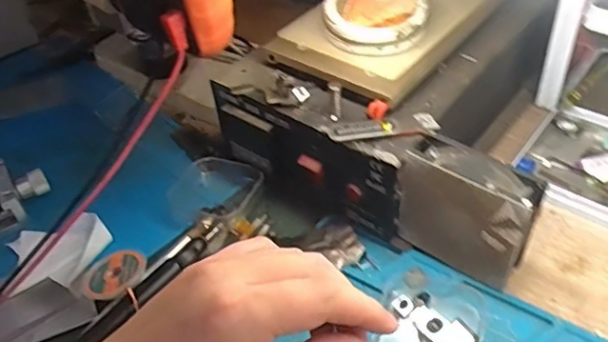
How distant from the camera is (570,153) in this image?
461mm

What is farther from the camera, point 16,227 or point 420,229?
point 16,227

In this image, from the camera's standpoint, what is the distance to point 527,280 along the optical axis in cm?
38.2

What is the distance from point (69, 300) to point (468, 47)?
1.112ft

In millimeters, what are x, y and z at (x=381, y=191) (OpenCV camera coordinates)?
(50, 13, 368)

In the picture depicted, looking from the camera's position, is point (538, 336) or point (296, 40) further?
point (296, 40)

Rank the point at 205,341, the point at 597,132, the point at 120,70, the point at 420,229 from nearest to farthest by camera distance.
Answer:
1. the point at 205,341
2. the point at 420,229
3. the point at 597,132
4. the point at 120,70

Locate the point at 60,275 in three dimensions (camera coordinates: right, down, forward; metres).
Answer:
(-0.175, 0.075, 0.408)

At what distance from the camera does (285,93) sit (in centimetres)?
38.8

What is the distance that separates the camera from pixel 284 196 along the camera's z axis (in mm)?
429

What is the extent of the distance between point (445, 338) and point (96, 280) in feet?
0.775

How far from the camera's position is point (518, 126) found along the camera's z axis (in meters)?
0.491

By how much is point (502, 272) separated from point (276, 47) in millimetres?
224

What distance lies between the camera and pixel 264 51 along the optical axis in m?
0.420

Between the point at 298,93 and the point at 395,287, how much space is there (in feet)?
0.478

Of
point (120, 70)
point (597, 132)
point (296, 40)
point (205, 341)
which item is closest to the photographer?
point (205, 341)

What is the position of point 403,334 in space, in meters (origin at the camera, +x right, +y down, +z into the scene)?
(0.062, 0.101, 0.349)

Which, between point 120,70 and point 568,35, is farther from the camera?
point 120,70

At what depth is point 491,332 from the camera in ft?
1.122

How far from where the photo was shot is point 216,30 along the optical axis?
1.144 feet

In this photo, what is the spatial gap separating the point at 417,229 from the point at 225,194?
164 millimetres

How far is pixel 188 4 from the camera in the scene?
0.326 meters

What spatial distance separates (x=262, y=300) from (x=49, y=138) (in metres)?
0.373
